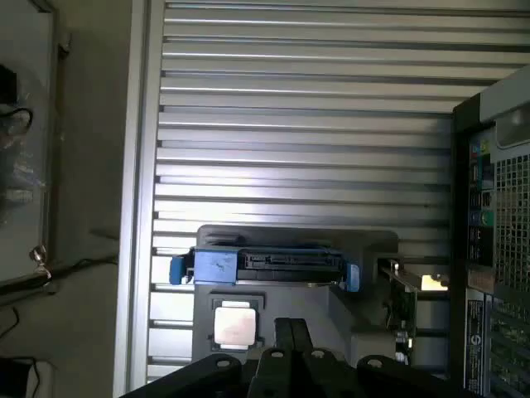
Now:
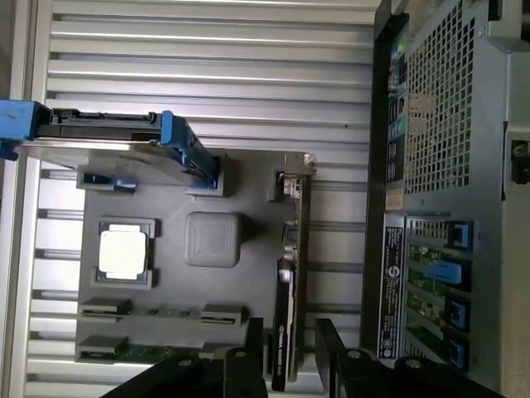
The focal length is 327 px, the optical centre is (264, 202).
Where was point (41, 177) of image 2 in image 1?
[152, 254]
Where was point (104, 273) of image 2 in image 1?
[219, 344]
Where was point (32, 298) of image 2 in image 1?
[148, 363]
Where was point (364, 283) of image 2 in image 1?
[449, 350]
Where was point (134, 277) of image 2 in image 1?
[246, 347]
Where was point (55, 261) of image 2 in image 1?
[167, 331]
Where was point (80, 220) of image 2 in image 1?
[189, 294]
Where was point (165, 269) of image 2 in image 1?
[269, 338]
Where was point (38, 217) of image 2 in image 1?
[150, 291]
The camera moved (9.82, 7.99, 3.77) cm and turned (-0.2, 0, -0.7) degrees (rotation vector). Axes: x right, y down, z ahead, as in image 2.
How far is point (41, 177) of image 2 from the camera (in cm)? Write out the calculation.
Same point in image 1: (152, 254)
Lens distortion: small
Corrected for the turn = (152, 254) rotated by (0.2, 0, 0.7) degrees = (151, 251)
Shift in x = 151 - 41 = 110 px
Pixels from centre = 151 - 264 = -113 px
Depth = (focal length * move right - pixels from centre * move ahead) / shift = (327 * 9.82 - (-113) * 3.77) / 110 = (3211.14 - (-426.01)) / 110 = 3637.15 / 110 = 33.1 cm
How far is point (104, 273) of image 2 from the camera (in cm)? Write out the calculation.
Same point in image 1: (219, 344)
Lens distortion: small
Corrected for the turn = (219, 344) rotated by (0.2, 0, 0.7) degrees = (217, 342)
Shift in x = 217 - 104 = 113 px
Pixels from centre = 217 - 264 = -47 px
Depth = (focal length * move right - pixels from centre * move ahead) / shift = (327 * 9.82 - (-47) * 3.77) / 113 = (3211.14 - (-177.19)) / 113 = 3388.33 / 113 = 30.0 cm
